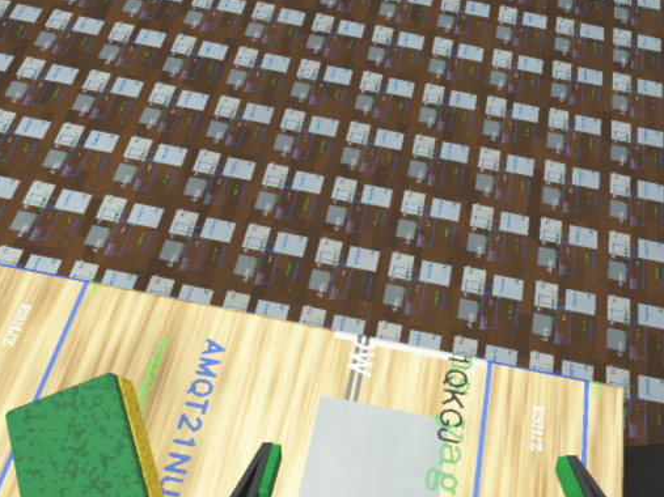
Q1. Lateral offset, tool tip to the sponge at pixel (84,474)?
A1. left 171 mm

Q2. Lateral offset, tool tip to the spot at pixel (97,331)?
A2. left 198 mm

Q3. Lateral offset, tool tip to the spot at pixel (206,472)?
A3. left 117 mm

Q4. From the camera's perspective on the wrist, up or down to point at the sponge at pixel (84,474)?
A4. down

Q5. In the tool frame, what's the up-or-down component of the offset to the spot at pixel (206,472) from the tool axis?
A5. down 140 mm

